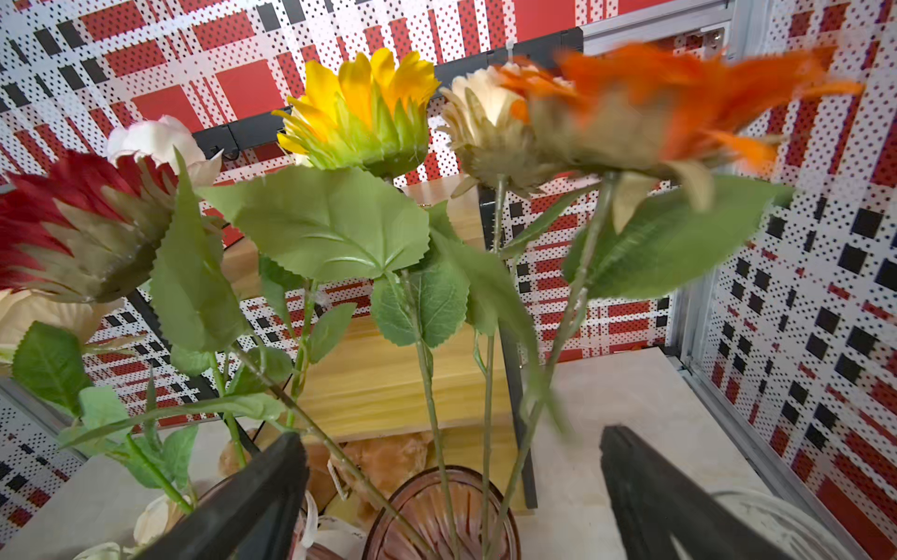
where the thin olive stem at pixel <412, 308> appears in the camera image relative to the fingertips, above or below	above
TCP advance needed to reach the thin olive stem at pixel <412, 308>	0.095 metres
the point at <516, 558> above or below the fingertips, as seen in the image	below
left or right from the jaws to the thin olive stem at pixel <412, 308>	left
